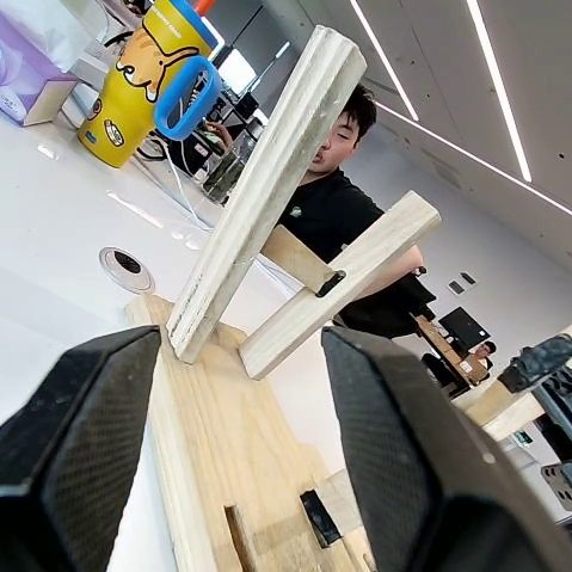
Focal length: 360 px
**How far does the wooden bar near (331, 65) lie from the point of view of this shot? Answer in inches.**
about 7.0 inches

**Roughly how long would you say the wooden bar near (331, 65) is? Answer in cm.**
about 20.3 centimeters

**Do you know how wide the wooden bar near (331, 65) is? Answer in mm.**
about 31 millimeters

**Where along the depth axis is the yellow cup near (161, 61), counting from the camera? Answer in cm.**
about 42.4 centimeters

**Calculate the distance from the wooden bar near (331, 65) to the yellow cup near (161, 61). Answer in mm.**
about 330 millimeters

